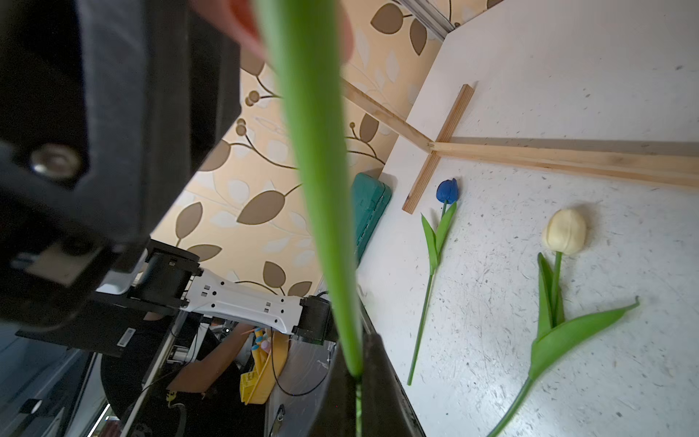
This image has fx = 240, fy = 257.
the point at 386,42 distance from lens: 716 mm
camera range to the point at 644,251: 212 mm
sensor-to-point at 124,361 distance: 727 mm
